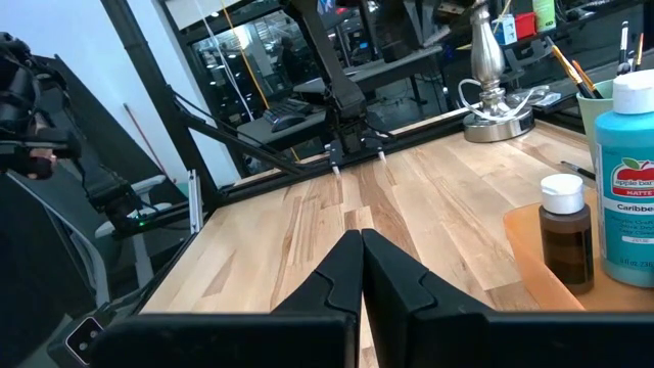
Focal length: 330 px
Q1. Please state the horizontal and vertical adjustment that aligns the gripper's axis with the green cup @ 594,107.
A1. right: 27.5 centimetres, up: 0.7 centimetres

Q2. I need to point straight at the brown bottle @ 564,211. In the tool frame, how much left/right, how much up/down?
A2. right: 16.2 centimetres, down: 5.0 centimetres

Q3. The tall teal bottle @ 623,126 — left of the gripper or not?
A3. no

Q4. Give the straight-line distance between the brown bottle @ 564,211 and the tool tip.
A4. approximately 21.2 centimetres

